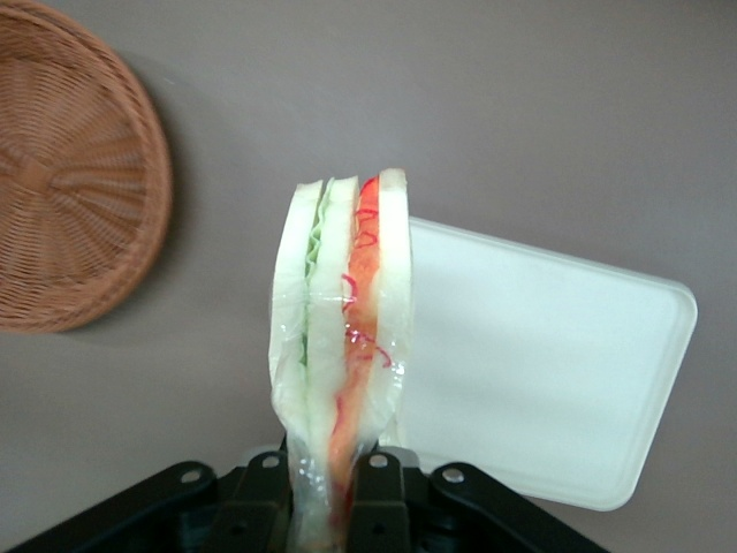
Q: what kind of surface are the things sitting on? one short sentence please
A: they're on a plain, smooth gray surface.
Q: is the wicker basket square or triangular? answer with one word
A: round
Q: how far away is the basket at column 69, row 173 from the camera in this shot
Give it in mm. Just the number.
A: 434
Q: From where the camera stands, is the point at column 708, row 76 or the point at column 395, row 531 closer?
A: point at column 395, row 531
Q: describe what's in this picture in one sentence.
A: a black gripper holds a wrapped sandwich above a gray surface, with a white rectangular tray on the right and part of a round brown wicker basket on the left.
